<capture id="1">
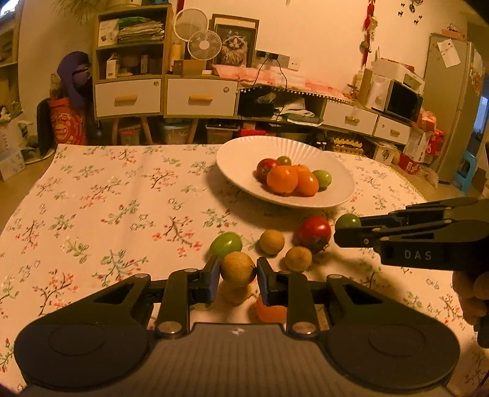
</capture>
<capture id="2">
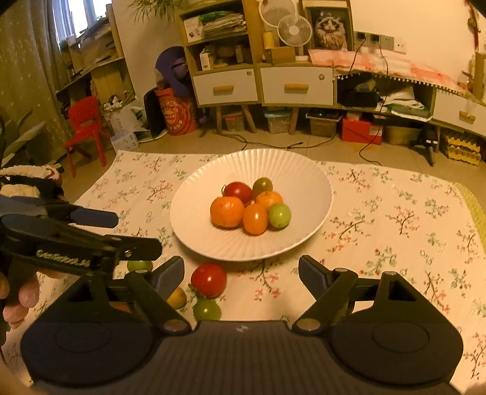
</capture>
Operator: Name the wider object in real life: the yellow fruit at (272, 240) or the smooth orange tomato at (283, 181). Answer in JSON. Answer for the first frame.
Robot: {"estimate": "smooth orange tomato"}
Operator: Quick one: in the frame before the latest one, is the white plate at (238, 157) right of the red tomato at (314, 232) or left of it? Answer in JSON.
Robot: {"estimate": "left"}
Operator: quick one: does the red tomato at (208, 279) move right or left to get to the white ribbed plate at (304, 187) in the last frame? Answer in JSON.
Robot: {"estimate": "right"}
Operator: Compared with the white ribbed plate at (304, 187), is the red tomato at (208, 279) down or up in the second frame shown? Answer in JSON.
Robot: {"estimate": "down"}
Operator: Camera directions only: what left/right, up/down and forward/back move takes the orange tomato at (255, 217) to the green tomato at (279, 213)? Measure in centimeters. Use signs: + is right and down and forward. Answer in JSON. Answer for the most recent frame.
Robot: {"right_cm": 2.6, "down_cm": -0.5, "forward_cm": -0.9}
